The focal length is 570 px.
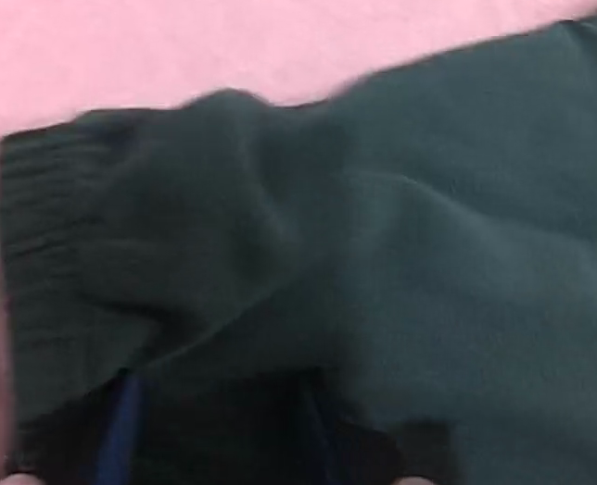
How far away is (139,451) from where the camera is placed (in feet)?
0.331

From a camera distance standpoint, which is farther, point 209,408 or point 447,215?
point 447,215

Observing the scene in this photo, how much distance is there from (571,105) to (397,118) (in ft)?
0.200

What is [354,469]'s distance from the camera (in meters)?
0.081

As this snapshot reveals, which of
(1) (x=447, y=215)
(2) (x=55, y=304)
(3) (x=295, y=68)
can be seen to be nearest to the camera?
(2) (x=55, y=304)

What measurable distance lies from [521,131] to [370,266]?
67 mm

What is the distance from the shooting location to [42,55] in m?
0.152

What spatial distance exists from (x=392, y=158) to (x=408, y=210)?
0.016m

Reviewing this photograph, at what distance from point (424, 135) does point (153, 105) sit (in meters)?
0.075

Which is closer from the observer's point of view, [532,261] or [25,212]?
[25,212]

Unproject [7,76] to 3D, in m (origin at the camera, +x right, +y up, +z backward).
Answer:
(-0.085, 0.050, -0.148)

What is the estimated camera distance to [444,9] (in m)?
0.187

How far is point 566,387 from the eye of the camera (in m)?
0.117

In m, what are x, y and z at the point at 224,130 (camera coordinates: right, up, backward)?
(-0.014, 0.022, -0.109)

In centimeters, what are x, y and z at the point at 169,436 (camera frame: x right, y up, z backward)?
(-2.4, -3.7, -10.2)

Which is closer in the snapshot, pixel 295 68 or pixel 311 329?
pixel 311 329

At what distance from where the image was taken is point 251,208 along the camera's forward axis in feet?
0.343

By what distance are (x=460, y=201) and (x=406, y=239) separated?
2.2cm

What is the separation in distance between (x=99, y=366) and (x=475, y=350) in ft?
0.248

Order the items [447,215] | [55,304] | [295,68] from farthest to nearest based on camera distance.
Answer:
[295,68]
[447,215]
[55,304]

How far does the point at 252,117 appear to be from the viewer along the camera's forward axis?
0.117 metres

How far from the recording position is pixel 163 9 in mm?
165

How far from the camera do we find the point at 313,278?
106mm
